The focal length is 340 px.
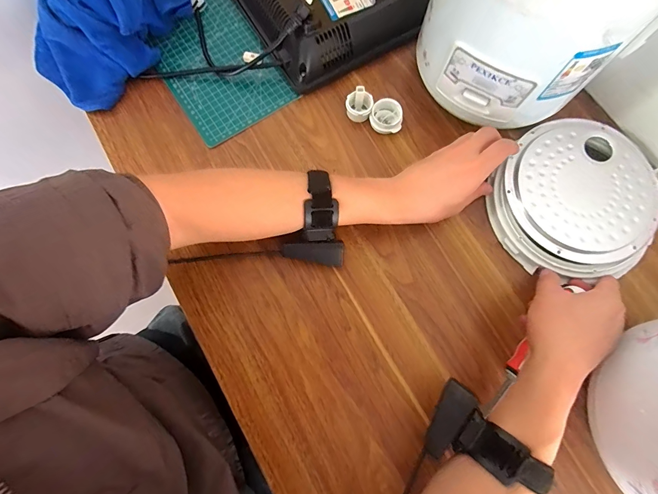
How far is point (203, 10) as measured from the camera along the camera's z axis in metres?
0.486

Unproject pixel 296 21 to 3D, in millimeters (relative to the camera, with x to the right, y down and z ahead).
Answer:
(-40, -271, 405)

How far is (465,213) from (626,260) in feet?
0.626

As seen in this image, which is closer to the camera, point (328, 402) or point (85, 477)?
point (85, 477)

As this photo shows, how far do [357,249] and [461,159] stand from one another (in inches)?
5.96

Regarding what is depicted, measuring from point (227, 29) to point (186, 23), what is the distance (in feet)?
0.184

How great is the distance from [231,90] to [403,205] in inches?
11.35

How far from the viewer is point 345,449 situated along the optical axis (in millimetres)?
354

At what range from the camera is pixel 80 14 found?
0.402 metres

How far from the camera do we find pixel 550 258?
0.393m

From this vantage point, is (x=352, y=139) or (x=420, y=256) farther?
(x=352, y=139)

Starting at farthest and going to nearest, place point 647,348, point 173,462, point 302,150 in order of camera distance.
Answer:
point 302,150
point 647,348
point 173,462

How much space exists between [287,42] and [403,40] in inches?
6.26

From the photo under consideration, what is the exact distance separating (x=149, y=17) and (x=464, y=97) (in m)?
0.423

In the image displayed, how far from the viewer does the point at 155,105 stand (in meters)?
0.455

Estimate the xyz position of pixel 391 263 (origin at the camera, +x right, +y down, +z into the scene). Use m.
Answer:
(0.075, 0.020, 0.404)

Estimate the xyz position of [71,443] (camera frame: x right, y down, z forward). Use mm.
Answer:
(-165, 125, 215)

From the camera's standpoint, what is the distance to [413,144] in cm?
43.8

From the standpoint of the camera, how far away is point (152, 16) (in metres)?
0.451

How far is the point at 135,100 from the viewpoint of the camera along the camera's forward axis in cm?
45.7

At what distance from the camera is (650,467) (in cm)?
28.0

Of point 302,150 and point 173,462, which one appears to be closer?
point 173,462

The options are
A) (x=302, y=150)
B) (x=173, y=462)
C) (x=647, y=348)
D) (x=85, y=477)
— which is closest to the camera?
(x=85, y=477)
